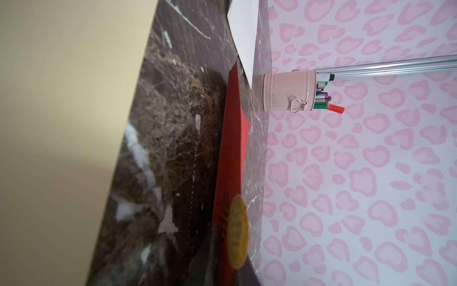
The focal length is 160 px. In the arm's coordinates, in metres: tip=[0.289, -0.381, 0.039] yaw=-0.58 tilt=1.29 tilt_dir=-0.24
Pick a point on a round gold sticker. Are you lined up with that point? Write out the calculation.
Round gold sticker: pixel (237, 230)
Going straight down, the gripper lands at: (191, 226)
Offset right in the picture ≈ -0.021 m, after correcting for the viewing angle (in raw pixels, the point is right of the landing spot)
Offset up in the picture ≈ 0.018 m, after correcting for the viewing angle (in raw pixels, the point is below the landing spot)
Picture right, in the arm's axes = (cos(yaw), sin(yaw)) = (cos(-0.58), sin(-0.58)) = (0.836, -0.548)
Picture up, in the arm's axes = (-sin(yaw), cos(yaw)) = (0.548, 0.836)
Move = offset right × picture right + offset up × picture up = -0.021 × (0.836, -0.548) + 0.018 × (0.548, 0.836) = (-0.008, 0.027) m
Target = tip + move = (0.289, -0.381) + (-0.008, 0.027) = (0.281, -0.354) m
Distance to move = √((-0.008)² + 0.027²) = 0.028 m
Lined up (within 0.02 m)? 0.028 ≥ 0.02, so no
